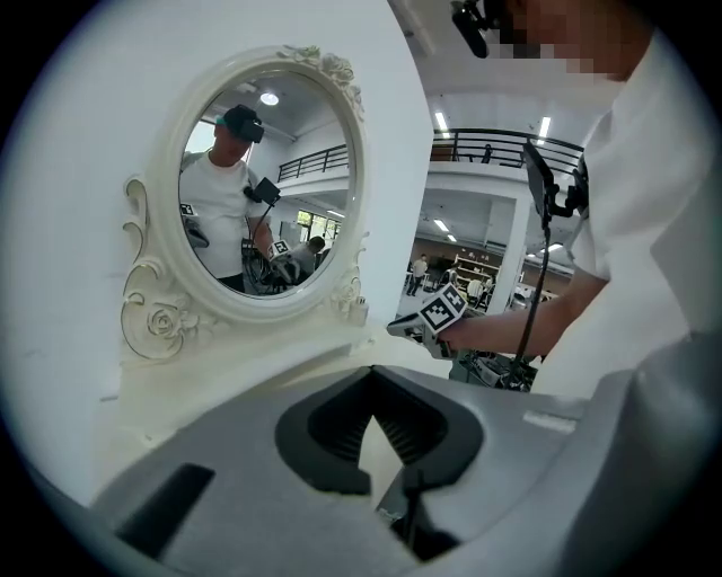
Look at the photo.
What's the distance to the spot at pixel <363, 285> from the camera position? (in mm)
707
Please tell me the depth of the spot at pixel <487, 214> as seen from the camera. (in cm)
336.0
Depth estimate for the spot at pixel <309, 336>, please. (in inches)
18.4
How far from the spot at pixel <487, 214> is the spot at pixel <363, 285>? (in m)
4.330
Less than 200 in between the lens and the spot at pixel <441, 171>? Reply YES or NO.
YES
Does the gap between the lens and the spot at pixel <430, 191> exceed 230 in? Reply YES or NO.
NO
